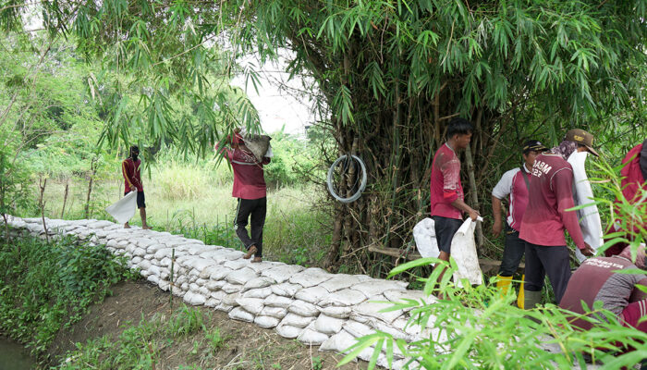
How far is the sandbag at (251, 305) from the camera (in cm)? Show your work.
Edge pixels: (235, 301), (263, 306)
Actual span ≈ 24.7 cm
Span in pixels = √((263 - 235)² + (306 - 301)²) = 28 px
Focal length ≈ 410 px
Distance = focal length × actual span / span in pixels = 410 × 24.7 / 28 = 361.7 cm
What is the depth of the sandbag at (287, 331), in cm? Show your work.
Edge pixels: (275, 328), (301, 333)
Actual span ≈ 20.4 cm
Span in pixels = √((301 - 275)² + (333 - 328)²) = 26 px
Distance = focal length × actual span / span in pixels = 410 × 20.4 / 26 = 321.7 cm
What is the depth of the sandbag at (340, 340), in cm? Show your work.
Edge pixels: (321, 350), (345, 331)
Actual span ≈ 22.0 cm
Span in pixels = √((345 - 321)² + (350 - 331)²) = 31 px
Distance = focal length × actual span / span in pixels = 410 × 22.0 / 31 = 291.0 cm
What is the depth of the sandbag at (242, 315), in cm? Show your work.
Edge pixels: (228, 312), (254, 317)
Actual span ≈ 23.1 cm
Span in pixels = √((254 - 228)² + (317 - 312)²) = 26 px
Distance = focal length × actual span / span in pixels = 410 × 23.1 / 26 = 364.3 cm
